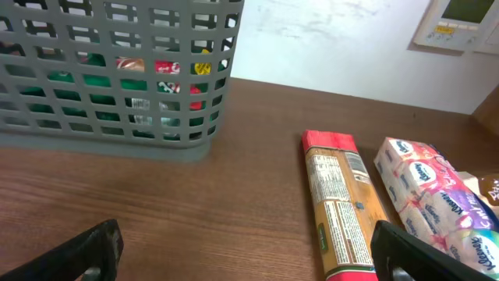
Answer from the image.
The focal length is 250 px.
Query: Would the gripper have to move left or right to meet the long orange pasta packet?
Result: Right.
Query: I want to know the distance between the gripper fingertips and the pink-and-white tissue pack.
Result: 0.279m.
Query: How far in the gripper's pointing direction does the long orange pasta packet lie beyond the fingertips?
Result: 0.157m.
